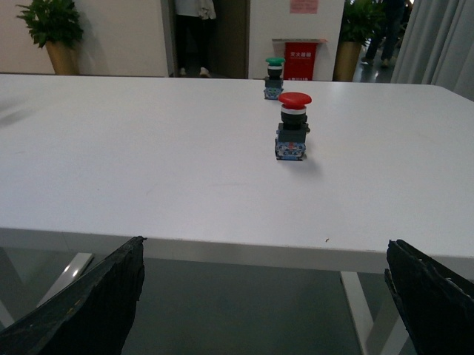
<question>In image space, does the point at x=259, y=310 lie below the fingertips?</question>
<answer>Yes.</answer>
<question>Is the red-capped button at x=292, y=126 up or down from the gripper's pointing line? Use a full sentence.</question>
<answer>To aim directly at the red-capped button at x=292, y=126, the end effector must shift, in its own frame, down.</answer>
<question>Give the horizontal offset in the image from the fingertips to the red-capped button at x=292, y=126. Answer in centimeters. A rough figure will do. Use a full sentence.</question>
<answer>The lateral offset of the red-capped button at x=292, y=126 from the gripper fingertips is 5 centimeters to the right.</answer>
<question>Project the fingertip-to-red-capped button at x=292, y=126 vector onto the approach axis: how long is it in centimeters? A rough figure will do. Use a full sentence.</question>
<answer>Counting only the direction the gripper points, the red-capped button at x=292, y=126 is ahead of the jaw tips by 24 centimeters.</answer>
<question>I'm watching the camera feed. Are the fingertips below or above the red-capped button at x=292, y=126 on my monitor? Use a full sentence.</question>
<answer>In the image, the fingertips are below the red-capped button at x=292, y=126.</answer>
